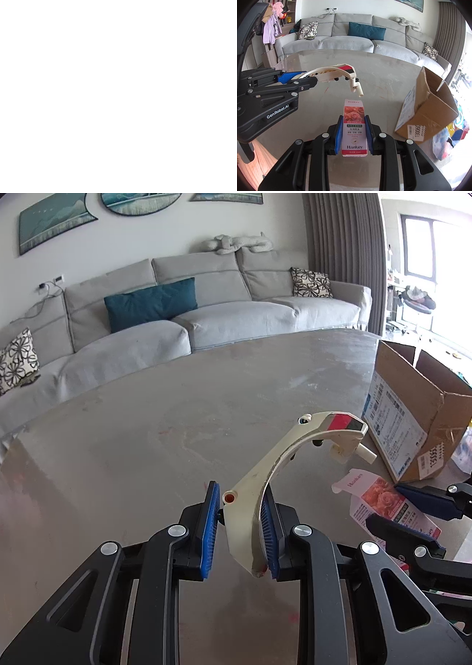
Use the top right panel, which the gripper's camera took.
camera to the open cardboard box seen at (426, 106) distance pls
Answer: Somewhere near 10.3 cm.
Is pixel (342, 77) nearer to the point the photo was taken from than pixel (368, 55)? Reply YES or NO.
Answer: YES
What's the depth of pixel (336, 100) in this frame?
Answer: Somewhere near 24.5 cm.
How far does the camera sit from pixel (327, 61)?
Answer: I'd estimate 42.8 cm.
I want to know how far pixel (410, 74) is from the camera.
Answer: I'd estimate 42.0 cm.
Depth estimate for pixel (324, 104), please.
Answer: Its depth is about 23.2 cm.
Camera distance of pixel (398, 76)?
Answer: It's 38.1 cm away.
